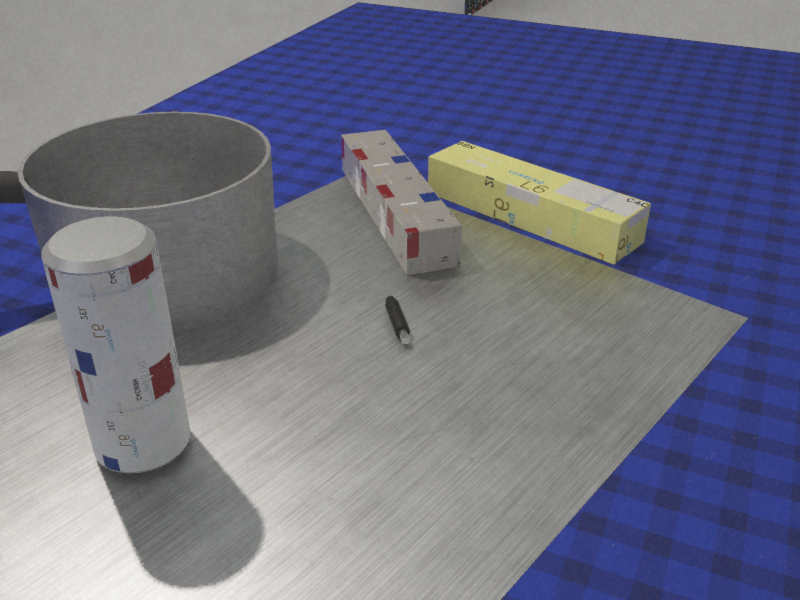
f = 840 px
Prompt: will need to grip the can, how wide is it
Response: The real width of the can is roughly 2.0 in.

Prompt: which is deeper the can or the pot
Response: Comparing how far the can and the pot are from the camera, the farther is the pot.

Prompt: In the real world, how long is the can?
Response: In real life, the can is about 5.4 in long.

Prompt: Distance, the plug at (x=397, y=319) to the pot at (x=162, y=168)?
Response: The segment joining the plug at (x=397, y=319) and the pot at (x=162, y=168) has a length of 9.8 in.

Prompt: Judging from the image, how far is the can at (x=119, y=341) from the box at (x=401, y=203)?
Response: From the can at (x=119, y=341) to the box at (x=401, y=203) it is 11.7 in.

